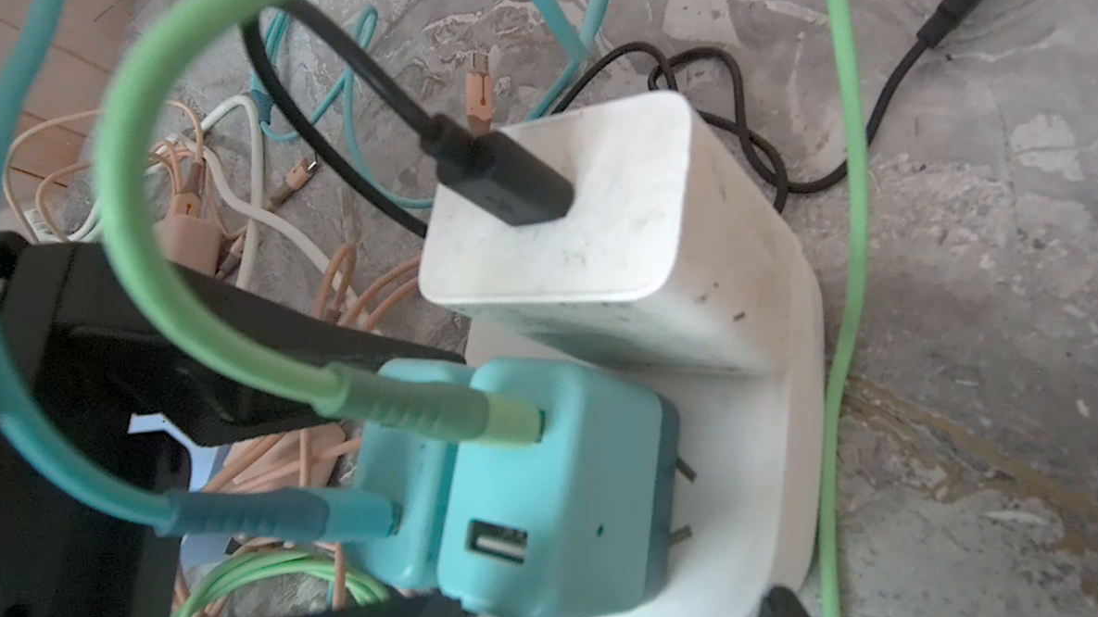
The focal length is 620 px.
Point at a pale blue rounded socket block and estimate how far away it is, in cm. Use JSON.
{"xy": [554, 542], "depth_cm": 9.7}
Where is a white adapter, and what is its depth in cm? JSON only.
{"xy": [665, 287], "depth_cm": 8.7}
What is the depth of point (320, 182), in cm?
32.5
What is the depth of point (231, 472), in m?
0.242
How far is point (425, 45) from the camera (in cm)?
30.2
